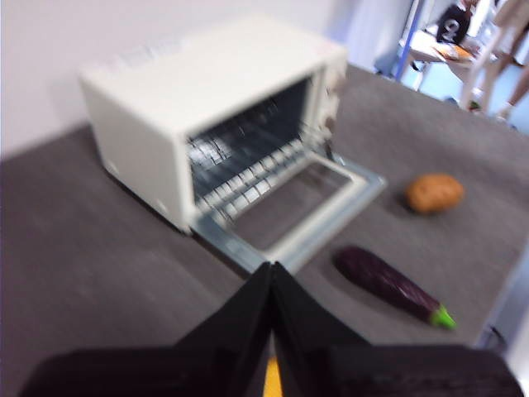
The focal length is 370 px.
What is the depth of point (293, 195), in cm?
64.5
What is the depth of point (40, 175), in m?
0.65
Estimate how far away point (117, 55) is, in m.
0.74
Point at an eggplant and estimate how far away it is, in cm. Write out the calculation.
Pixel: (362, 268)
Edge pixels: (388, 302), (403, 275)
Size in the image = √((403 − 388)² + (302 − 275)²) = 31 px
Real size ≈ 4.1 cm
Distance from the camera = focal length × real size / size in the image = 370 × 4.1 / 31 = 48.9 cm
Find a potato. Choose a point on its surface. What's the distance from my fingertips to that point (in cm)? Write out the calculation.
Where the fingertips would meet: at (273, 289), depth ≈ 12.3 cm
Potato: at (434, 192), depth ≈ 60.4 cm
Ahead = object depth − fingertip depth = 60.4 − 12.3 = 48.1 cm
Right of the fingertips ≈ 26.1 cm
Down from the fingertips ≈ -4.0 cm
Straight-line distance = √(ahead² + right² + down²) = √(48.1² + 26.1² + (-4.0)²) = 54.9 cm
